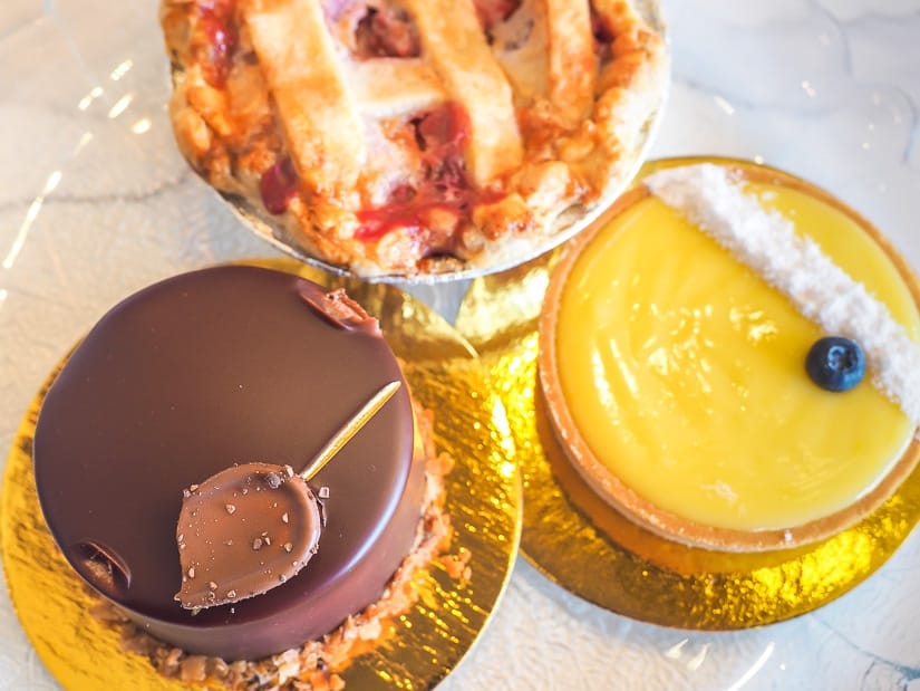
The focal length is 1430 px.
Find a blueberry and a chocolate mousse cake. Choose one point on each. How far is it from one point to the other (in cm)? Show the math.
Blueberry: pixel (835, 363), depth ≈ 30.8 cm
Chocolate mousse cake: pixel (224, 416), depth ≈ 26.9 cm
Difference in the image plane ≈ 12.5 cm
Depth difference = 30.8 − 26.9 = 3.9 cm
Total distance = √(difference in the image plane² + depth difference²) = √(12.5² + 3.9²) = 13.1 cm
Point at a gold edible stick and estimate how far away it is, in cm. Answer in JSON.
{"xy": [349, 430], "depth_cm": 27.1}
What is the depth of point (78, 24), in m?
0.379
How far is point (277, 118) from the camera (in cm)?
30.1
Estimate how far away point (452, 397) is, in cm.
32.0
